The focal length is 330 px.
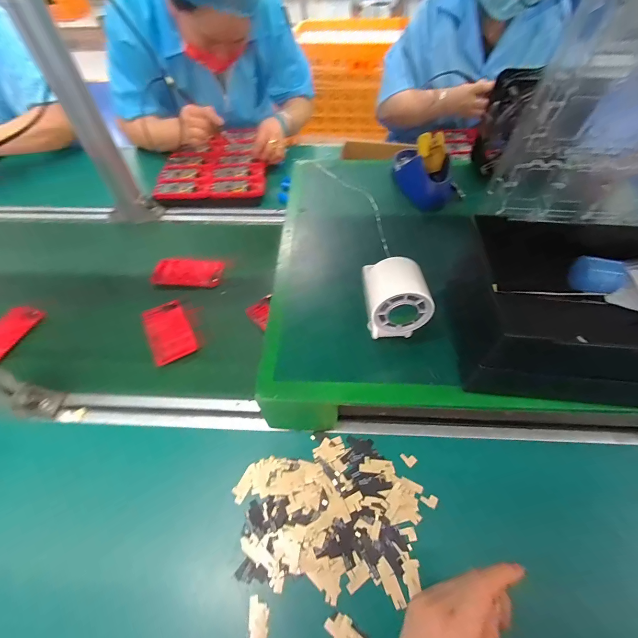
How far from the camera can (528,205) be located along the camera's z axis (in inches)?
13.76

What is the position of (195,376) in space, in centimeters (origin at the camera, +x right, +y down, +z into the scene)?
(-19.5, 9.0, 51.6)

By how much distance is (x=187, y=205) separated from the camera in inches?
28.61

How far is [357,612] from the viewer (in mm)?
329

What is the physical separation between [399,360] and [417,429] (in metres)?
0.120

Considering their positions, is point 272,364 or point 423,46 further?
point 423,46

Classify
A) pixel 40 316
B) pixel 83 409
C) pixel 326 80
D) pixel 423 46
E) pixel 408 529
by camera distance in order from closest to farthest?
pixel 408 529, pixel 83 409, pixel 40 316, pixel 423 46, pixel 326 80

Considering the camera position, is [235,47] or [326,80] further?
[326,80]

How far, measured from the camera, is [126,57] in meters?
0.758

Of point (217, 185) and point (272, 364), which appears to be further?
point (217, 185)

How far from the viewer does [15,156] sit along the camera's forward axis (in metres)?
0.857

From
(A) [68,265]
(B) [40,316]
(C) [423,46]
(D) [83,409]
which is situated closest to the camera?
(D) [83,409]

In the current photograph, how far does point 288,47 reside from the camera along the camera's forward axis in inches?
33.35

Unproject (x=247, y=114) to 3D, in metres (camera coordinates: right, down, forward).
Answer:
(-0.195, -0.558, 0.892)

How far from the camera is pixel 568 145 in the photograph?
0.285 metres

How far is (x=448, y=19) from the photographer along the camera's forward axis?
0.787m

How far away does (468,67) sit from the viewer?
831 mm

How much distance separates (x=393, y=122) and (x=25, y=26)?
818mm

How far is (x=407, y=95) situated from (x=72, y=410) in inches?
39.53

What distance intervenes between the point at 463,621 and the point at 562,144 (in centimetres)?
38.6

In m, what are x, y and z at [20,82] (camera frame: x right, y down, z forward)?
(-0.733, -0.581, 0.803)

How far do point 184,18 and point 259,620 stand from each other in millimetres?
961

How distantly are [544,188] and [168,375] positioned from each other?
537 millimetres
